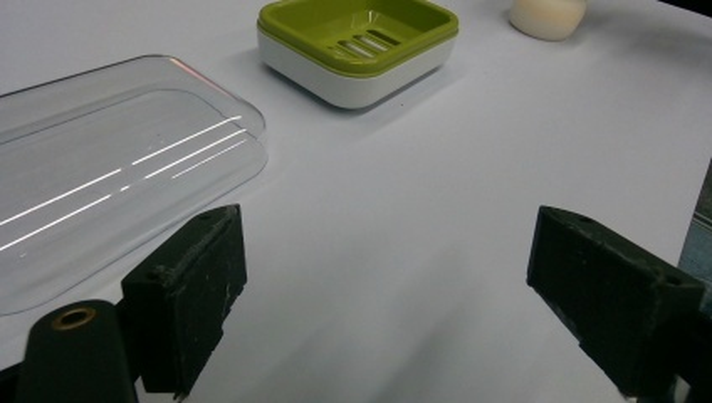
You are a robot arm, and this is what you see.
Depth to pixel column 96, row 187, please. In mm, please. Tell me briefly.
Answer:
Maybe 170 millimetres.
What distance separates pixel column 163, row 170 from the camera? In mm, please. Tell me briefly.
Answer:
Approximately 183 millimetres.
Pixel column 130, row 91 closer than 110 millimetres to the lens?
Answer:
No.
